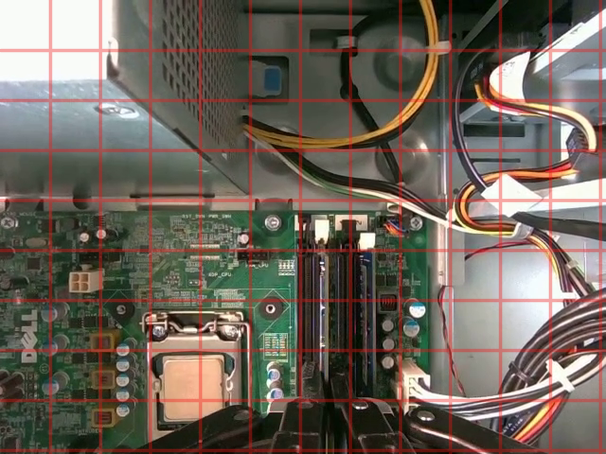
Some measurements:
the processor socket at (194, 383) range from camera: 18.3 cm
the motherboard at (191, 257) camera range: 18.9 cm
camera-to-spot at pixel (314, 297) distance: 17.1 cm
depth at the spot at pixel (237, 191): 18.1 cm
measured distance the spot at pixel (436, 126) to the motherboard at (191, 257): 14.6 cm
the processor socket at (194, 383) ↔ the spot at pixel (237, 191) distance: 9.6 cm
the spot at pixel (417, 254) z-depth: 19.3 cm
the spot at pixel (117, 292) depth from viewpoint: 18.8 cm
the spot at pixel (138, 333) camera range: 18.7 cm
